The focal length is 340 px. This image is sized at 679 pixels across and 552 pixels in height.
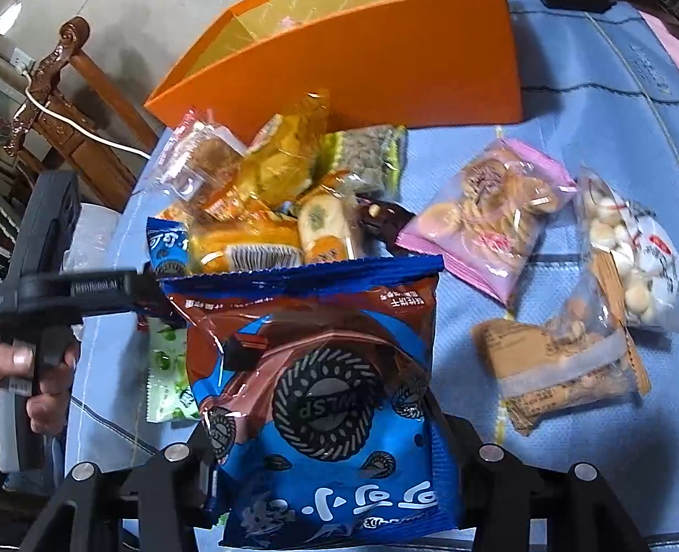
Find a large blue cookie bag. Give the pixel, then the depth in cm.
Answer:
(335, 422), 8.1 cm

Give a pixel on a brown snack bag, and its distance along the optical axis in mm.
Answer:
(564,373), 113 mm

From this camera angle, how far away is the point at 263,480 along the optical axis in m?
0.077

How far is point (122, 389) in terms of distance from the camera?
0.910ft

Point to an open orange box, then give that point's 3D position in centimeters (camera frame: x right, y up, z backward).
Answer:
[362,61], at (1.6, 15.1, -20.2)

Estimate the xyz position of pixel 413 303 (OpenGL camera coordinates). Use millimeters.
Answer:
(20, -7, -89)

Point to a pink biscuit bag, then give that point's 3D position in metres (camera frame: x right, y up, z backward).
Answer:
[488, 219], at (0.080, 0.031, -0.168)

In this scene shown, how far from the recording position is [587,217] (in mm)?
126

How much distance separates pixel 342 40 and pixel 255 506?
251mm

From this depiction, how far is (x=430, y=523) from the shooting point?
78 mm

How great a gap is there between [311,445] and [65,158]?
0.938m

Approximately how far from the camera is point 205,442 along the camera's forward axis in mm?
80

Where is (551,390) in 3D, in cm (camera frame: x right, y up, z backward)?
(9.1, -4.7, -11.8)

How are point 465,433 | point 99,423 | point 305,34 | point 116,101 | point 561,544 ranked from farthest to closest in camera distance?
point 116,101 > point 99,423 > point 305,34 > point 465,433 > point 561,544

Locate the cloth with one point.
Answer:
[636, 110]

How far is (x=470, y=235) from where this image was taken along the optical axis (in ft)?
0.558

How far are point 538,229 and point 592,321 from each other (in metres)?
0.072

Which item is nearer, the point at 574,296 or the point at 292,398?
the point at 292,398

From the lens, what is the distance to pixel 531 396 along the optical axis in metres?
0.125

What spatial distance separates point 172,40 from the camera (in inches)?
19.22

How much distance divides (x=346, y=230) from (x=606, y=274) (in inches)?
5.76
